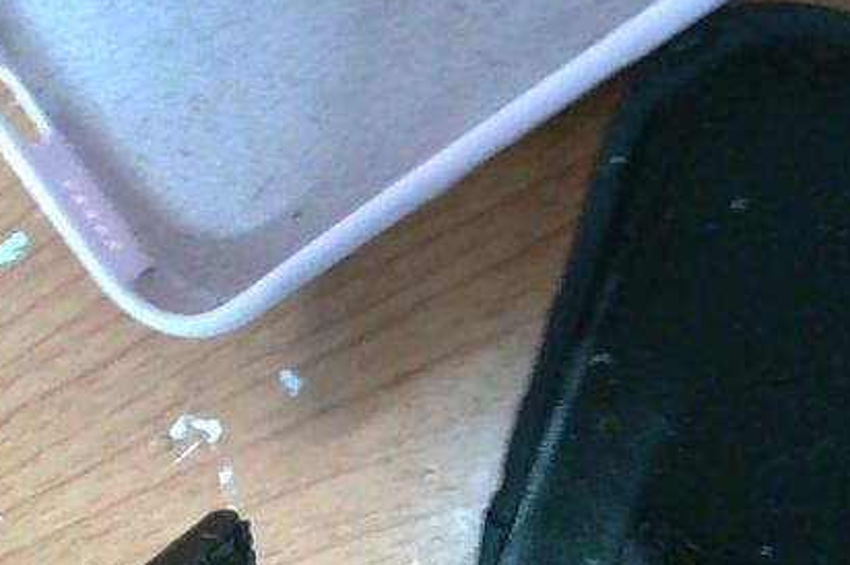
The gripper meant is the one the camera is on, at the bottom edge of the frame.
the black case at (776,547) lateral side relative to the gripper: Right
